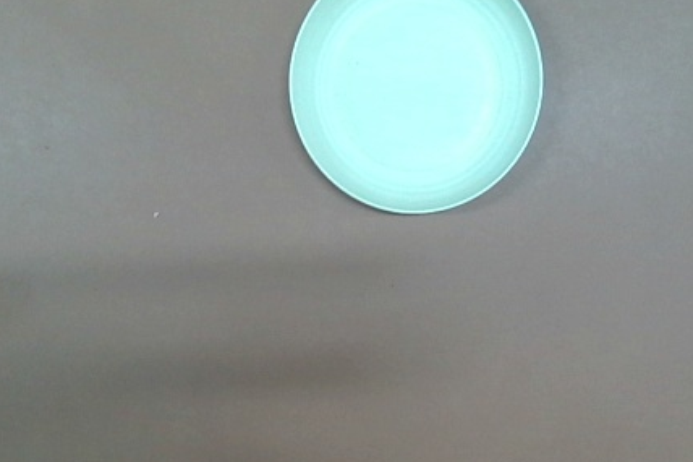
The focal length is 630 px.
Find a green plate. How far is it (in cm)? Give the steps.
Pixel: (418, 59)
Endpoints: (290, 81), (541, 81)
Size in the image = 541 − 290 = 251 px
Physical size ≈ 22.4 cm
Distance = focal length × physical size / size in the image = 630 × 22.4 / 251 = 56.2 cm
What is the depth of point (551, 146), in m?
0.581
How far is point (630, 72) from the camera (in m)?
0.565
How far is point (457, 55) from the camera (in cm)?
56.6
